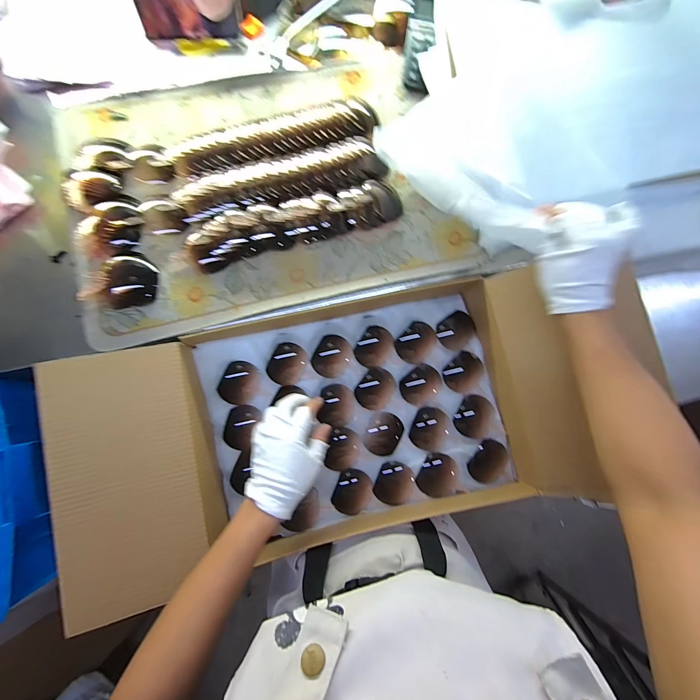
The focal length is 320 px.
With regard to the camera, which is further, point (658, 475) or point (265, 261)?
point (265, 261)

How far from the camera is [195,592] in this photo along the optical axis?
31.6cm

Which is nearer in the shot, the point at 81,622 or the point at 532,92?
the point at 81,622

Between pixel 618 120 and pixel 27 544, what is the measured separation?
1052mm

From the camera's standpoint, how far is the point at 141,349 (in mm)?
411

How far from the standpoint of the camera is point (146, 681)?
0.277m

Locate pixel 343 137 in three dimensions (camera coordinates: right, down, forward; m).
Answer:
(-0.010, -0.323, 0.482)

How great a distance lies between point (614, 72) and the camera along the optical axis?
0.536m

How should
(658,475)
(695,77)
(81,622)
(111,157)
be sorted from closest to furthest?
(658,475), (81,622), (111,157), (695,77)

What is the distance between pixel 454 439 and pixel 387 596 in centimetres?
28.6

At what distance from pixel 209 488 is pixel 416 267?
0.424 m

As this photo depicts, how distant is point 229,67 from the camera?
0.529 m

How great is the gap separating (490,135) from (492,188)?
0.119 m

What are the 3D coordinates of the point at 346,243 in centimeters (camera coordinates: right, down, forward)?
(-0.5, -15.9, 47.3)

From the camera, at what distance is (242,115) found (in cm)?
49.6

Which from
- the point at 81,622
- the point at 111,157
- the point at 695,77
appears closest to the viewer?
the point at 81,622

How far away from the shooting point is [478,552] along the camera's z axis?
125.7 centimetres

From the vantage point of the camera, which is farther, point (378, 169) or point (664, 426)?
point (378, 169)

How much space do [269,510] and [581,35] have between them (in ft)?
2.887

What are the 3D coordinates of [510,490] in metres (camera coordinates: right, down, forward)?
(0.236, 0.207, 0.468)

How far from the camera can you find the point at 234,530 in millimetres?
352

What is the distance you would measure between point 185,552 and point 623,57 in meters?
1.011

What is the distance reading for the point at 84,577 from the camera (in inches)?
14.44
